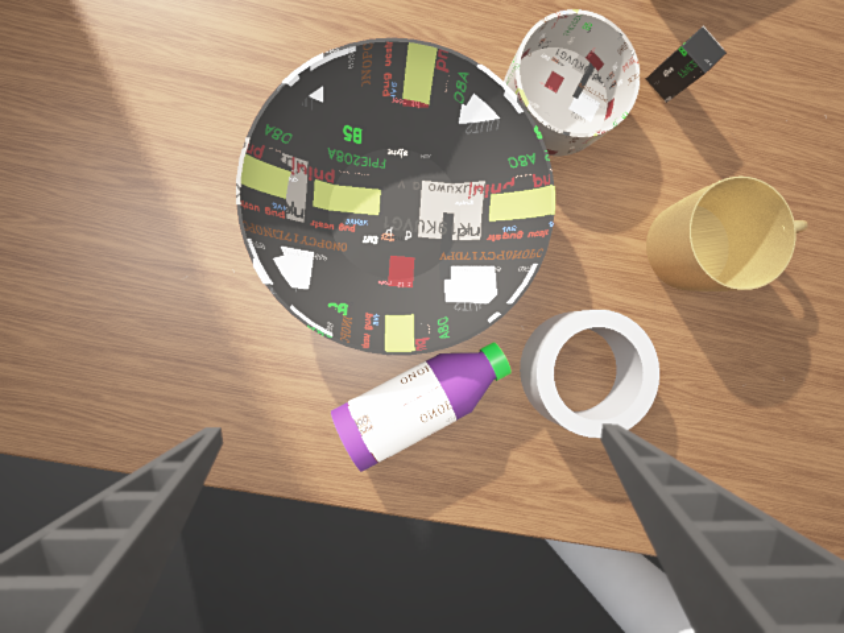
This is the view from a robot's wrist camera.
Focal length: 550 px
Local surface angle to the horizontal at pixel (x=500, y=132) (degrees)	49 deg
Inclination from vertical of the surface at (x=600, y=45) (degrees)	1 deg
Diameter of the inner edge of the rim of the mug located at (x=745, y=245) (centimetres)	8.8 cm
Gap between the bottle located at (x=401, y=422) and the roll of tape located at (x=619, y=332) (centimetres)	1.6 cm
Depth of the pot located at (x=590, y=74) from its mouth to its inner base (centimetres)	5.2 cm
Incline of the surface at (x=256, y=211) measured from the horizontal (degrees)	54 deg
